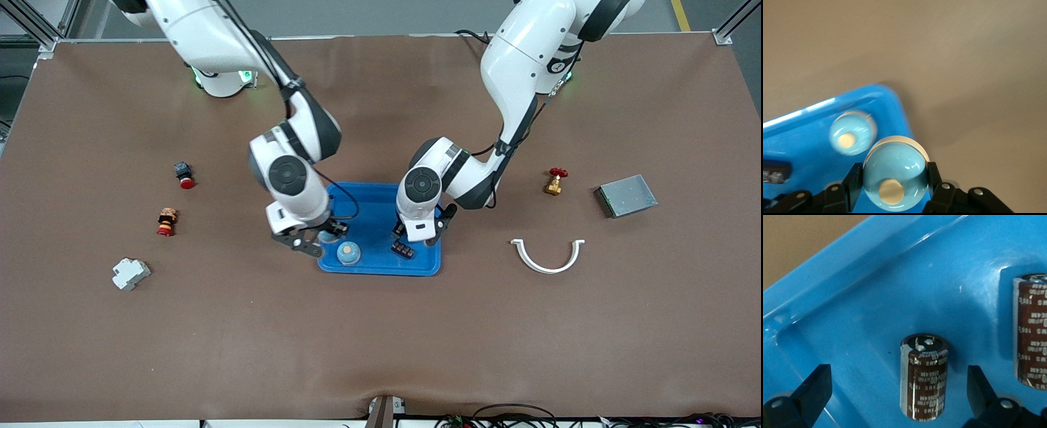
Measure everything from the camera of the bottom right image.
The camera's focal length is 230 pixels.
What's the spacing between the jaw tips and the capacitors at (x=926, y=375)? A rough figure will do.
39 mm
